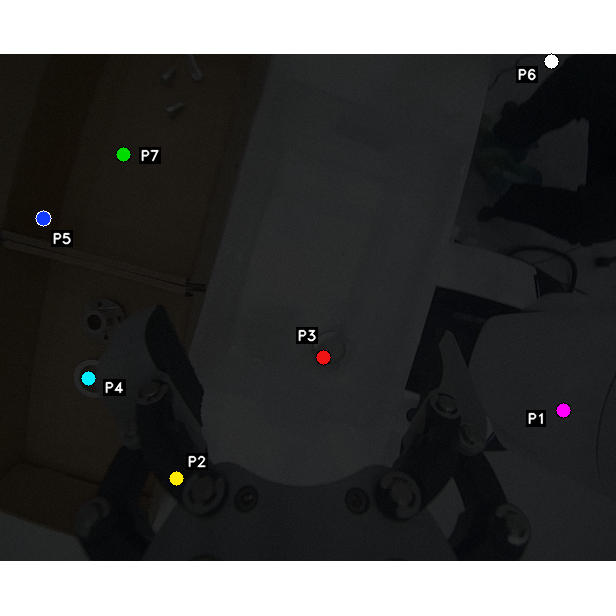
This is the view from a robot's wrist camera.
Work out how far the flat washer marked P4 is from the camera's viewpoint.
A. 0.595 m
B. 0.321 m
B.
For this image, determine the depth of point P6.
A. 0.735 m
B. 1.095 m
B.
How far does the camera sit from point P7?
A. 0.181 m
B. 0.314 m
B.
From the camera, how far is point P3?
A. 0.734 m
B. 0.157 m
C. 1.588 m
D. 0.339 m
D.
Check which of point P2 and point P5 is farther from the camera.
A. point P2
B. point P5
B.
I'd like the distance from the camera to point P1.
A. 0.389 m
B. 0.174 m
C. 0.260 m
C.
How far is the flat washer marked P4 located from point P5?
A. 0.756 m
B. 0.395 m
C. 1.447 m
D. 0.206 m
D.
